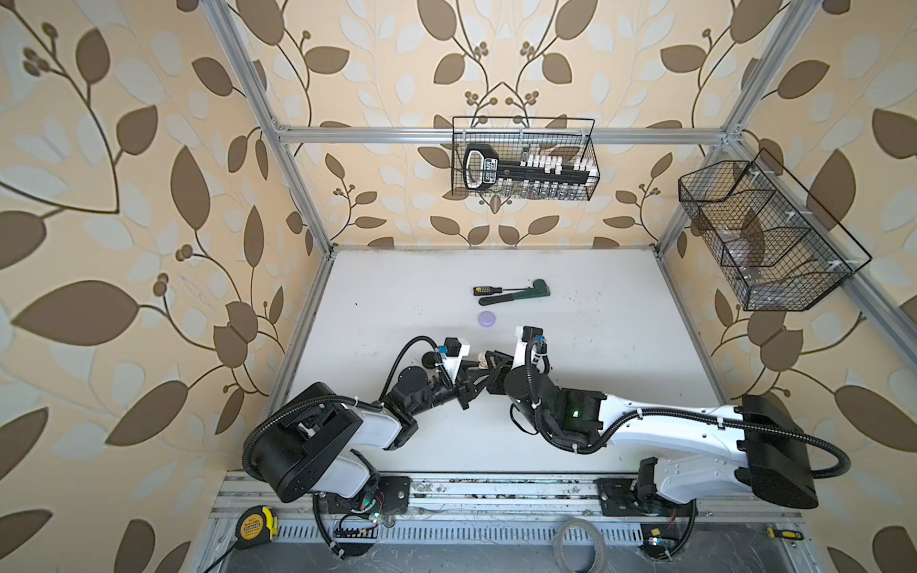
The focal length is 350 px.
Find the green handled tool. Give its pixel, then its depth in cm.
(493, 295), 109.1 cm
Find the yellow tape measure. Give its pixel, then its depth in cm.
(256, 526), 69.4 cm
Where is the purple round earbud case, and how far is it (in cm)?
(486, 318), 104.0 cm
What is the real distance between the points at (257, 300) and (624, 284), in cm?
105.6
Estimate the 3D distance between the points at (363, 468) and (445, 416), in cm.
27.0
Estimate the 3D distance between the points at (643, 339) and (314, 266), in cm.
109.3
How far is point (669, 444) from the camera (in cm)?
48.1
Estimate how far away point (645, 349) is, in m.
0.981
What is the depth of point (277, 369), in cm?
98.9
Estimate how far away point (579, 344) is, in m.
0.993
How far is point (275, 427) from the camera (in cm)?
46.5
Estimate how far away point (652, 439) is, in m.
0.485
